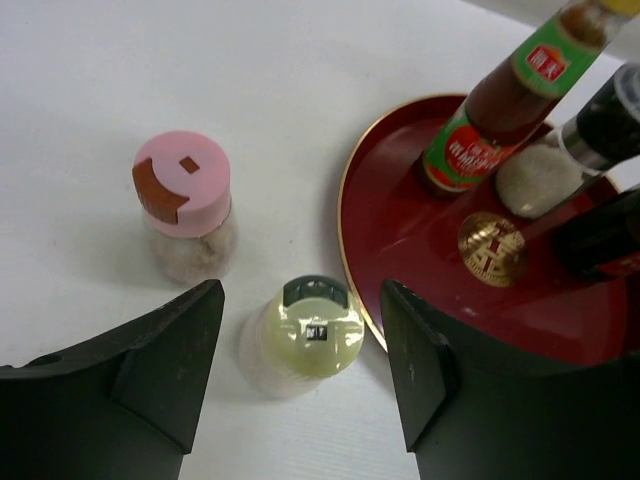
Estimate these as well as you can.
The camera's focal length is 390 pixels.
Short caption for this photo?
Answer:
Gripper above seasoning containers and a tray
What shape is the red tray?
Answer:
Round
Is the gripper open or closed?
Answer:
Open
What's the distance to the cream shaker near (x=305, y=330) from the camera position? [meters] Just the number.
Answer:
0.175
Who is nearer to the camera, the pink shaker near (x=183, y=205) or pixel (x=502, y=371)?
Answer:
pixel (x=502, y=371)
